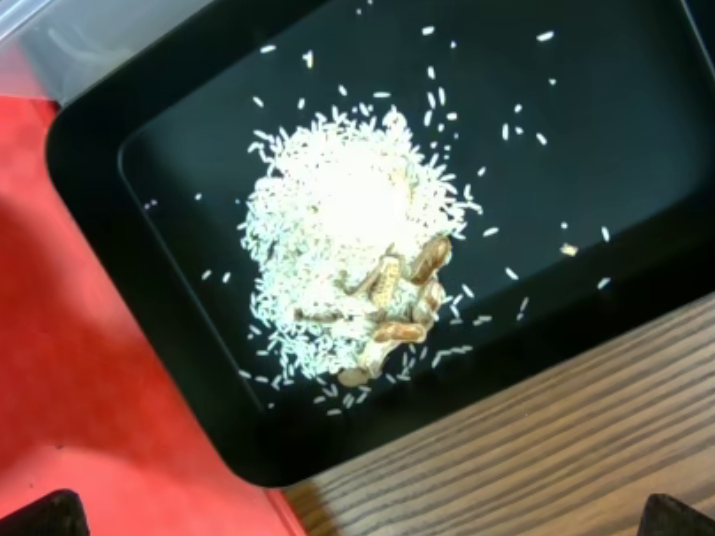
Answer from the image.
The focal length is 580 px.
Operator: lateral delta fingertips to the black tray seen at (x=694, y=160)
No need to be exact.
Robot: 5 in right
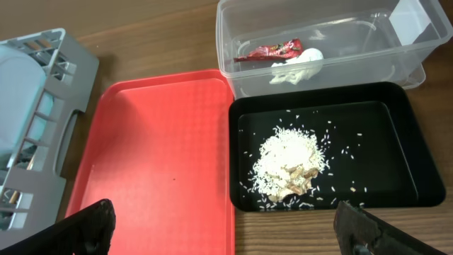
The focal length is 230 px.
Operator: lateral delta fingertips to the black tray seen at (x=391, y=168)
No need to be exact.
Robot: 10 in right
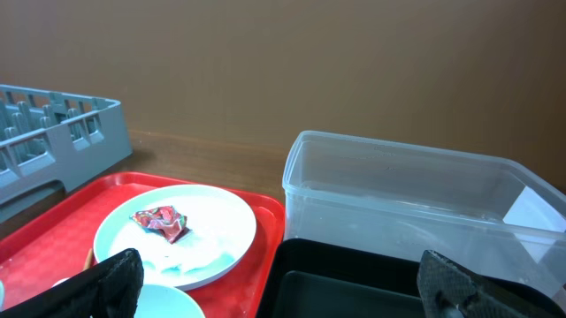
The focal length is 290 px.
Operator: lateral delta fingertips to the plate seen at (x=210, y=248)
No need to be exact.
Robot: 3 in left
